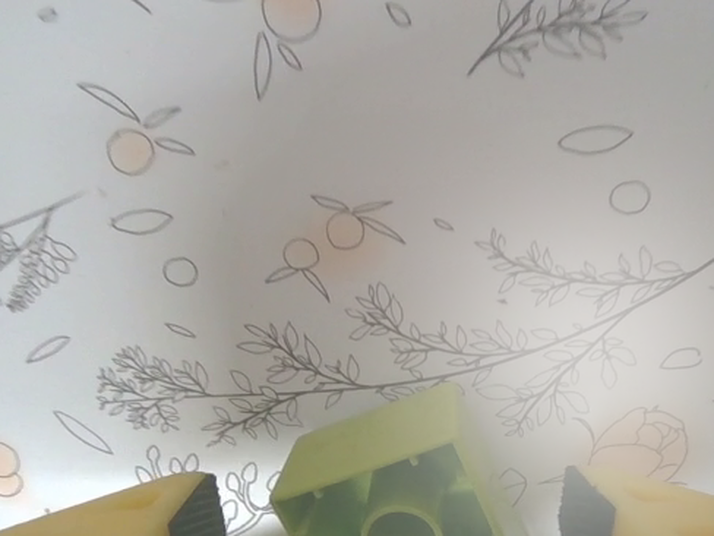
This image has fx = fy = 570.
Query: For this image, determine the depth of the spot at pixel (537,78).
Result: Around 9.0 centimeters
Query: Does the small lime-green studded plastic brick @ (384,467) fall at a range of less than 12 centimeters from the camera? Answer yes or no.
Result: Yes
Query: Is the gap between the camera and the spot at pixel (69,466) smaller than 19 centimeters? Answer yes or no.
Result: Yes
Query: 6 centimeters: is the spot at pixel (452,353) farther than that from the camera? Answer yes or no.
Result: Yes
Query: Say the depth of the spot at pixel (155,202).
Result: Around 10.4 centimeters
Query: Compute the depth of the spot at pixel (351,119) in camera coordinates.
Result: Around 9.6 centimeters
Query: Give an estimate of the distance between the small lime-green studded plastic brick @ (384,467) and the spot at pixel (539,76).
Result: Around 6.8 centimeters
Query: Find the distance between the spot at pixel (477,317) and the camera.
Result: Around 10.0 centimeters
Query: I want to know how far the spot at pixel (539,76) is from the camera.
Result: Around 9.0 centimeters
